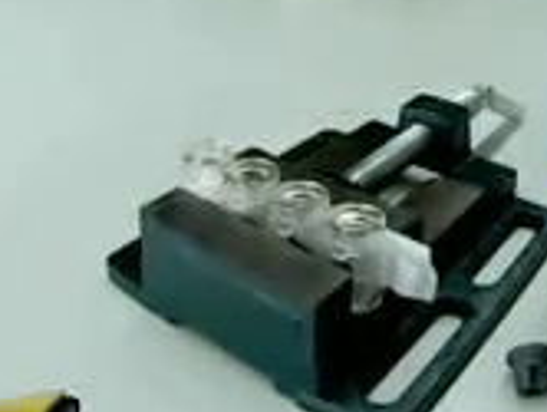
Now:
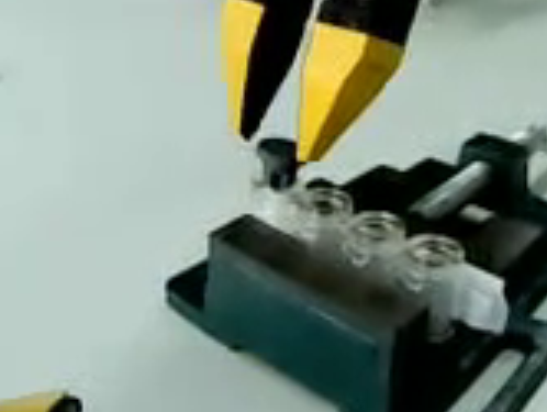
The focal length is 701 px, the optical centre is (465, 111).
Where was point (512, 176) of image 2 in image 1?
[454, 137]
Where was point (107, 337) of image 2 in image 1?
[55, 315]
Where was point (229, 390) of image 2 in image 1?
[167, 365]
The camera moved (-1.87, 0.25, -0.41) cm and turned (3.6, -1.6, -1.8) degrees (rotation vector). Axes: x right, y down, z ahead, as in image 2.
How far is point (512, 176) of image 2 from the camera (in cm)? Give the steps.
Same point in image 1: (454, 137)
Lens distortion: small
With the camera's turn undone = (454, 137) rotated by (-3.6, 1.6, 1.8) degrees = (472, 181)
Shift in x = 472 − 512 = -40 px
Pixels from centre = 472 − 465 = 7 px
Depth = (focal length × move right − pixels from centre × move ahead) ÷ shift = (701 × (-1.87) − 7 × (-0.41)) ÷ (-40) = (-1310.87 − (-2.87)) ÷ (-40) = -1308 ÷ (-40) = 32.7 cm
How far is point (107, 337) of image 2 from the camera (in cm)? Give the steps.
Same point in image 1: (55, 315)
Lens distortion: too large to triangulate
Depth by eye ≈ 22.3 cm
